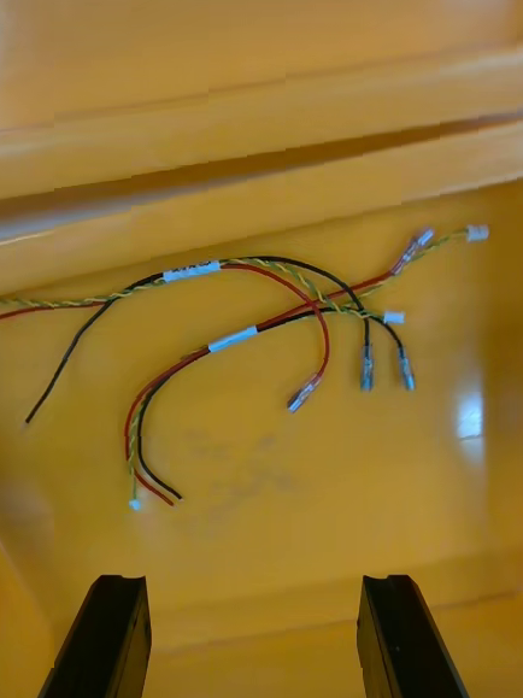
Relative to the camera, is the point at (53, 629) nearer than the point at (248, 438)? (Y/N)
N.

How far would I have to move to get from the point at (248, 438) to the point at (358, 544) in a straight line (centimeters)?
10.1

For this image, determine the depth of the point at (358, 544). Measure in centimeters.
27.7

Could you estimate how much farther the point at (428, 204) is from the camera than the point at (369, 92) (centimeters)?
7.7

Looking at this photo, what's the depth of the point at (3, 58) (centimeters)?
16.6

From the camera, how far is the point at (105, 191) (centimeters)?
13.0

how far away is the point at (105, 191) from the point at (369, 92)
Measure in centimeters.
7.4

need distance the point at (3, 58) to the point at (53, 629)
Measure in centimeters.
31.1

